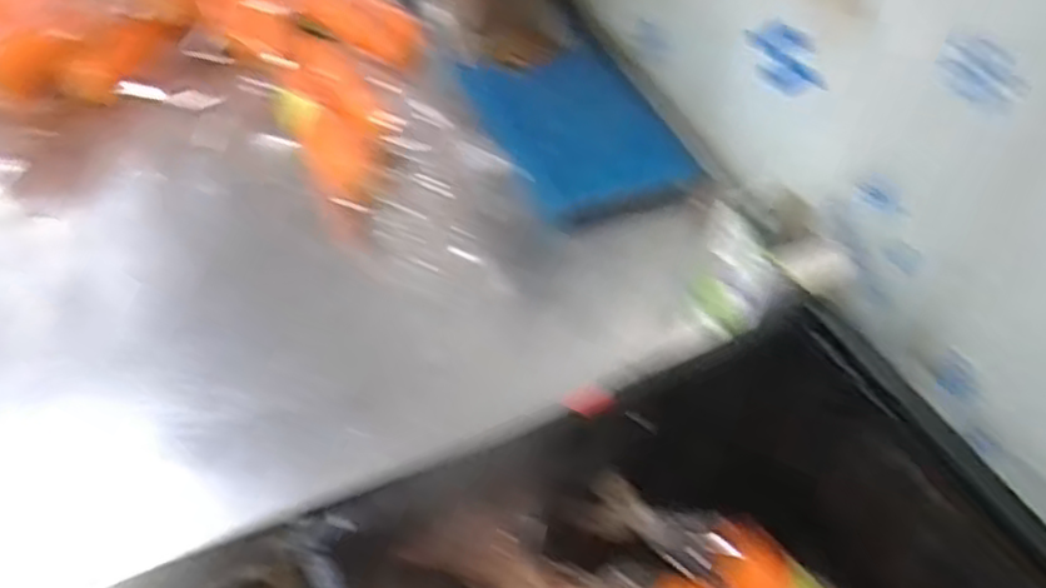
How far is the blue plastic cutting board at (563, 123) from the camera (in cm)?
81.9
